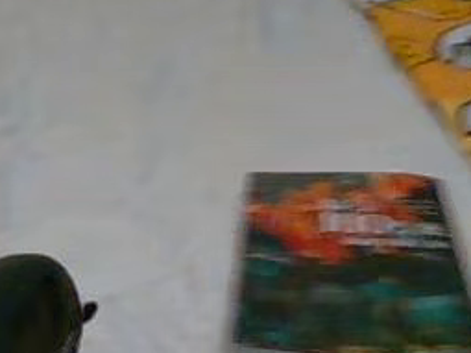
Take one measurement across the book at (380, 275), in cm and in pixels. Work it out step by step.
Real span ≈ 13.4 cm
Opposite edges: (240, 266), (467, 281)
Span in the image = √((467 − 240)² + (281 − 266)²) = 227 px
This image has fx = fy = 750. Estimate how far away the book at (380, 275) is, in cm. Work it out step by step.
Depth = focal length × real span / span in the image = 750 × 13.4 / 227 = 44.3 cm
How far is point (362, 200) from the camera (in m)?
0.521
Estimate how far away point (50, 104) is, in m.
0.726
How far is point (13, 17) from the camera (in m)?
1.027
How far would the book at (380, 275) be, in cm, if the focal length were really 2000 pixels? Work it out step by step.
Depth = focal length × real span / span in the image = 2000 × 13.4 / 227 = 118.1 cm
